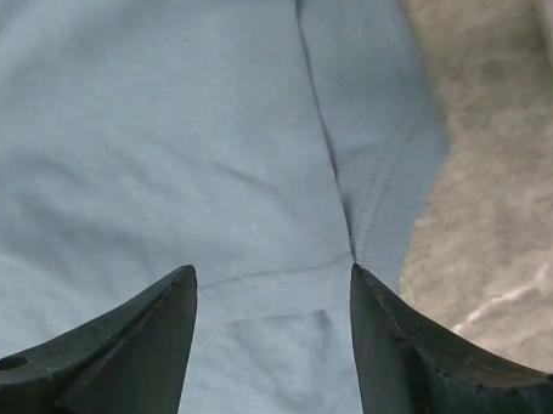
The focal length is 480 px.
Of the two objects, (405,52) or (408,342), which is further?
(405,52)

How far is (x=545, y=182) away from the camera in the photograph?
0.23 meters

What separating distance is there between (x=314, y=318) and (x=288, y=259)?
0.126 feet

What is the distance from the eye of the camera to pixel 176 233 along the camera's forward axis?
9.73 inches

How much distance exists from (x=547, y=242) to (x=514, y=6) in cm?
11.7

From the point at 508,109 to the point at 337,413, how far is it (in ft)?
0.64

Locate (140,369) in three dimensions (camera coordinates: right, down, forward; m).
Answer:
(-0.028, 0.033, 0.097)

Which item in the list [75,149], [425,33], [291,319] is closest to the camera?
[425,33]

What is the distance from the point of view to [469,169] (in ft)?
0.76

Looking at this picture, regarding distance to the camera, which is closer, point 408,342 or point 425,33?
point 408,342

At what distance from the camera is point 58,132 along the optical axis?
0.23 meters

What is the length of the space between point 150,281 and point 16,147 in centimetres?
9.3

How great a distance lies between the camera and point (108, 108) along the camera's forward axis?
8.97 inches

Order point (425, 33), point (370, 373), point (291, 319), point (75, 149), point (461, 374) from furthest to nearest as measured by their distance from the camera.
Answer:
point (291, 319)
point (75, 149)
point (425, 33)
point (370, 373)
point (461, 374)

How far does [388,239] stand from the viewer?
245 millimetres

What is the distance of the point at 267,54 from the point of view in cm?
21.7

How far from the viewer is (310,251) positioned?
248mm

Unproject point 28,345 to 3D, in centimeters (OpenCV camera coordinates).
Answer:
(-14.2, 7.9, 27.3)

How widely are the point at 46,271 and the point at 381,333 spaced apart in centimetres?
21.5

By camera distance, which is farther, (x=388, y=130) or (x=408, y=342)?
(x=388, y=130)

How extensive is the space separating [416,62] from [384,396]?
16.6 cm

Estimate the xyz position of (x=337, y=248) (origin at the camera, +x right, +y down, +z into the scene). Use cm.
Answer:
(3.2, 2.1, 24.7)

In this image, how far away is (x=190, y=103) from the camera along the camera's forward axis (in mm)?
226
